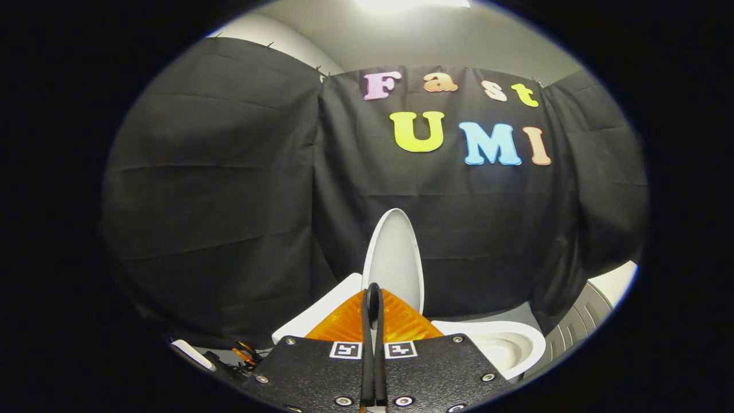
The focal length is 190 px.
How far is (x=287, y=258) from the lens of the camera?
96.3cm

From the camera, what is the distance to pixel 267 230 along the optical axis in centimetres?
86.1

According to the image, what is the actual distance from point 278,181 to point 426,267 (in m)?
0.995

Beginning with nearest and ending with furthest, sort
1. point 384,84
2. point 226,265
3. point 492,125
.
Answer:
point 226,265, point 492,125, point 384,84

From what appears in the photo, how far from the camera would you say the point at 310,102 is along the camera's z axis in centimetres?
102.0

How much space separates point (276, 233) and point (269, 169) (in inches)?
15.37

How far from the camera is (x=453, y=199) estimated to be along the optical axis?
3.113ft

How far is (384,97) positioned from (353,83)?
29.7 centimetres

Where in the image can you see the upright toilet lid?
(395,258)

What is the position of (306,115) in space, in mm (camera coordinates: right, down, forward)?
(-443, -737, 1012)

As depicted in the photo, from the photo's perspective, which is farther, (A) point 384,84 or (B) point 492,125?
(A) point 384,84

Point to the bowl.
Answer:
(504, 345)

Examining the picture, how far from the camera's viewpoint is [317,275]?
1.143 meters

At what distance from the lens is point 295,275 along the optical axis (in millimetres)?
999

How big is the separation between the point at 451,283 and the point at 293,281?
0.951 meters

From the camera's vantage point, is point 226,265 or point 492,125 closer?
point 226,265

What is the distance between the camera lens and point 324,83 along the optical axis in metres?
1.035

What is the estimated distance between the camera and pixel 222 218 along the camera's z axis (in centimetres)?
63.9

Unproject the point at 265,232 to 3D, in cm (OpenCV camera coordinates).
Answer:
(-55.9, 10.6, 85.2)
